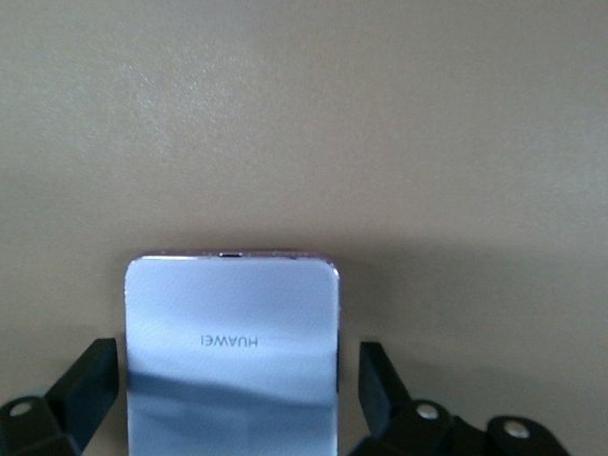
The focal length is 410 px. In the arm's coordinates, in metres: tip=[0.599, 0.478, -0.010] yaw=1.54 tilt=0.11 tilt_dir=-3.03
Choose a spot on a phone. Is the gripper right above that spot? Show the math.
Phone: at (232, 330)
Where the gripper would land: (242, 352)
Offset right in the picture ≈ -0.001 m
Offset up in the picture ≈ 0.015 m
Picture right, in the arm's axes = (cos(yaw), sin(yaw)) = (cos(1.54), sin(1.54)) = (0.031, 1.000)
Picture up, in the arm's axes = (-sin(yaw), cos(yaw)) = (-1.000, 0.031)
Move = offset right · picture right + offset up · picture up = -0.001 · (0.031, 1.000) + 0.015 · (-1.000, 0.031) = (-0.015, -0.001) m
Target = tip + move = (0.599, 0.478) + (-0.015, -0.001) = (0.584, 0.477) m
Distance to move = √((-0.015)² + (-0.001)²) = 0.015 m
Lined up (within 0.02 m)? 0.015 < 0.02, so yes
